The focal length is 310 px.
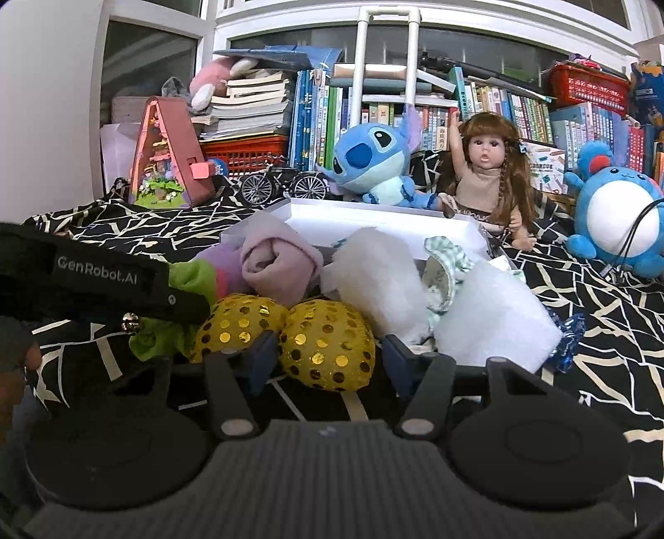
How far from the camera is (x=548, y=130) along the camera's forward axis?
51.9 centimetres

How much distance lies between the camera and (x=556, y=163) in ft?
1.61

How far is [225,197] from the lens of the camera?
667 mm

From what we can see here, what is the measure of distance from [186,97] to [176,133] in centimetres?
29.1

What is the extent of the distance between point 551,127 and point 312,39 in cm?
69.9

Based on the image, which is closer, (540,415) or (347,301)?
(540,415)

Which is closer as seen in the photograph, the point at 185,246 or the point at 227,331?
the point at 227,331

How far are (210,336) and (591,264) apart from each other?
1.745ft

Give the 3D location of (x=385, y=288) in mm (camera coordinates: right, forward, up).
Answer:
(30, 163, -12)

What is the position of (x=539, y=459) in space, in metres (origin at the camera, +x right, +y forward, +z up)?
(0.043, 0.042, -0.039)

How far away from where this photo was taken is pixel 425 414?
6.6 centimetres

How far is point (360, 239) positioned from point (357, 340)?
6.1 cm

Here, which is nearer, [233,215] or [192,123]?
[233,215]

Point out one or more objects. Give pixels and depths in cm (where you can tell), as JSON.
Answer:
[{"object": "yellow sequinned ball", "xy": [328, 344], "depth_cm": 15.7}, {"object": "white box", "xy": [374, 220]}]

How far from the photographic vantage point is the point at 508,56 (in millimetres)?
638

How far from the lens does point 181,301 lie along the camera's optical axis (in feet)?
0.46

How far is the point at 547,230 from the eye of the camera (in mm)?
471

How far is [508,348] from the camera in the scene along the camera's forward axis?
13.5 centimetres
